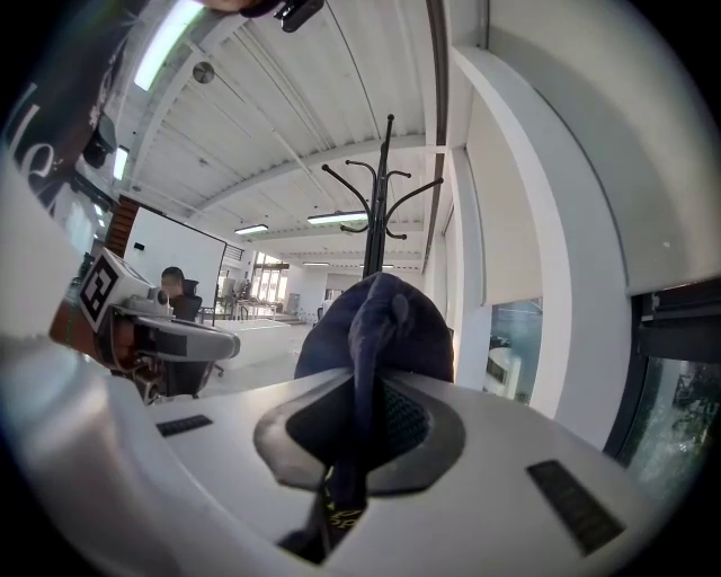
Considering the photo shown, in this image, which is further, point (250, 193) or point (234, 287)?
point (234, 287)

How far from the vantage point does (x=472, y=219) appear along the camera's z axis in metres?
1.080

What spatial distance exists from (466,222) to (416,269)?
378.5 cm

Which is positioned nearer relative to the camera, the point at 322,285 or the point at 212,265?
the point at 212,265

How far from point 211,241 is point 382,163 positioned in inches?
91.45

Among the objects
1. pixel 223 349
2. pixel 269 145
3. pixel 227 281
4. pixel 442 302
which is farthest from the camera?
pixel 227 281

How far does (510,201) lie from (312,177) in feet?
7.577

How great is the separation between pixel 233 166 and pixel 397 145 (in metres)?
2.425

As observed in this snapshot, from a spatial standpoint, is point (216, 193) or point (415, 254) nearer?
point (216, 193)

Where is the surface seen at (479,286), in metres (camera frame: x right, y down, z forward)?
(0.788, 0.013, 1.006)

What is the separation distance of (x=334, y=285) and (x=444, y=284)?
110.95 inches

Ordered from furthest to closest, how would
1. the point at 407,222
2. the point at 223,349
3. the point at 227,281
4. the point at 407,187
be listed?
the point at 227,281 > the point at 407,222 > the point at 407,187 > the point at 223,349

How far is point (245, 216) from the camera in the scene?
3.468 m

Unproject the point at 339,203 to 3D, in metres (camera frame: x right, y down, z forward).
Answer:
(-0.402, -1.487, 2.913)

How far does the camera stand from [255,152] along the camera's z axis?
5.730 feet

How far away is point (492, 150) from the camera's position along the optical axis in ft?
2.255

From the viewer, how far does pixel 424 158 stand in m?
1.725

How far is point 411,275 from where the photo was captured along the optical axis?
4.805m

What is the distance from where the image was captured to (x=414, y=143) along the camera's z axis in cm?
142.6

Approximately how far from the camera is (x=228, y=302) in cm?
380.1

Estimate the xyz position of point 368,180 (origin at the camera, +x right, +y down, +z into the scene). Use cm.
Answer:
(10.7, -153.7, 228.2)

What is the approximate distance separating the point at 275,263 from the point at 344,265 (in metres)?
1.881

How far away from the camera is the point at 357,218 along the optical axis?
270.5cm
